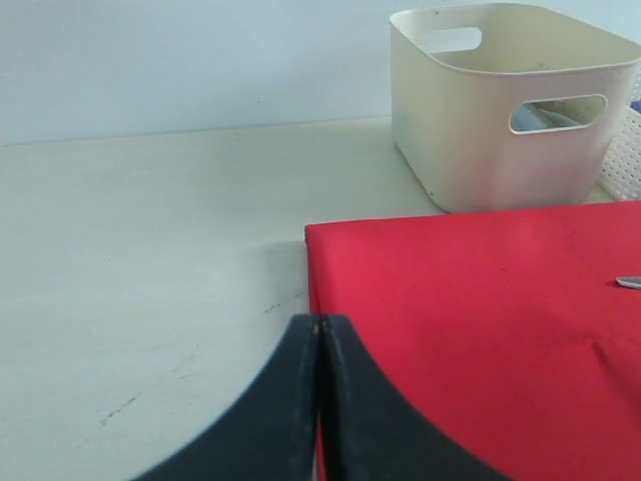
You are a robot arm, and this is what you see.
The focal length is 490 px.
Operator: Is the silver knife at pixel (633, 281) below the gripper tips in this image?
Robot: no
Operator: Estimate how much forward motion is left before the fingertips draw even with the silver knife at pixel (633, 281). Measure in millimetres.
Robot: 234 mm
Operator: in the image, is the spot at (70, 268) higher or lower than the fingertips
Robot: higher
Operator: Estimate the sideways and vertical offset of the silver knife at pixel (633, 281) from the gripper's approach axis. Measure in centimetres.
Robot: right by 23.5 cm, then down by 10.4 cm
